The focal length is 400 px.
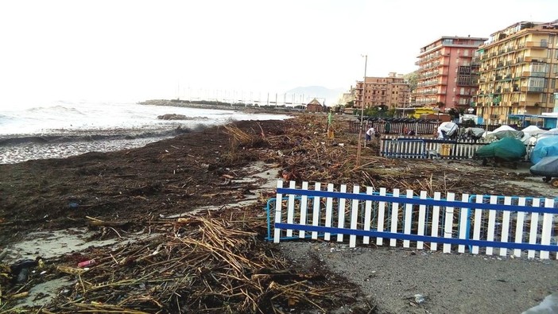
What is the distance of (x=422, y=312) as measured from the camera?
431cm

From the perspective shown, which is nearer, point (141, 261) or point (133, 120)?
point (141, 261)

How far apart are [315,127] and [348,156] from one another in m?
24.8

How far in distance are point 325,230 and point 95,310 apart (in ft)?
11.3

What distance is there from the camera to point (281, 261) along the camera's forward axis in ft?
17.8

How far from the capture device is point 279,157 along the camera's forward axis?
1642 cm

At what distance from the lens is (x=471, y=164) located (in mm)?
17828

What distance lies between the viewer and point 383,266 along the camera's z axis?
18.0 feet

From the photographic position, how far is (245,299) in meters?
4.35

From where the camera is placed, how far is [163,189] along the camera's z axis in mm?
10047

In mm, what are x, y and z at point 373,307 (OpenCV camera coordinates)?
(1027, 1625, 4359)

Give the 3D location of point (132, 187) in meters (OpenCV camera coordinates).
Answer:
(-3.68, 0.76, 10.10)

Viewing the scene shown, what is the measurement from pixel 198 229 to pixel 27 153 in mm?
15865

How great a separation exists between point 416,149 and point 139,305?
1785 centimetres

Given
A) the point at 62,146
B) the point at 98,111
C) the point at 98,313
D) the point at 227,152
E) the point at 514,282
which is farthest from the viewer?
the point at 98,111

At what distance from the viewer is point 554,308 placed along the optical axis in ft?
14.6

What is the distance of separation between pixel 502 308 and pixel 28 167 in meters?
13.9

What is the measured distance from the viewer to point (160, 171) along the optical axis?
13.1 metres

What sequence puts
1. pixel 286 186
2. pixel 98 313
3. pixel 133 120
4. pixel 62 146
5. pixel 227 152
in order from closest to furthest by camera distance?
pixel 98 313 → pixel 286 186 → pixel 227 152 → pixel 62 146 → pixel 133 120

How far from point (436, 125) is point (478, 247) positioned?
35844 millimetres

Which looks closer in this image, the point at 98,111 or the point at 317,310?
the point at 317,310

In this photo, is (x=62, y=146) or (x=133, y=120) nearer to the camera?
(x=62, y=146)

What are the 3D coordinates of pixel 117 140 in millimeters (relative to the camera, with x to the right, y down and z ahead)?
(-10642, -1098, 26516)
